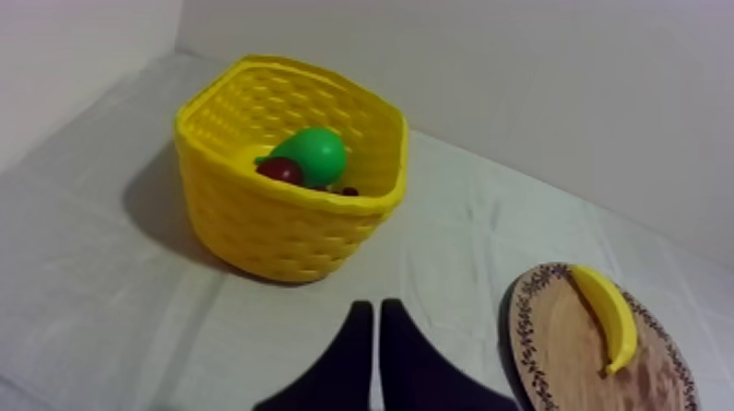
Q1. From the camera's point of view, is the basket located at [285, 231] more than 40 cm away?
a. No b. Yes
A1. a. No

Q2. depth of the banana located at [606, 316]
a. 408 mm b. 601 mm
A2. a. 408 mm

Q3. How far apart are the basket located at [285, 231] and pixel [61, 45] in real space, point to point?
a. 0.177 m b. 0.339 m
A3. b. 0.339 m

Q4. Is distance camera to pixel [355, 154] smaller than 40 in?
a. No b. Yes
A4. b. Yes

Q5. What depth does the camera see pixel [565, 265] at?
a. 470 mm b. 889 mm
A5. a. 470 mm

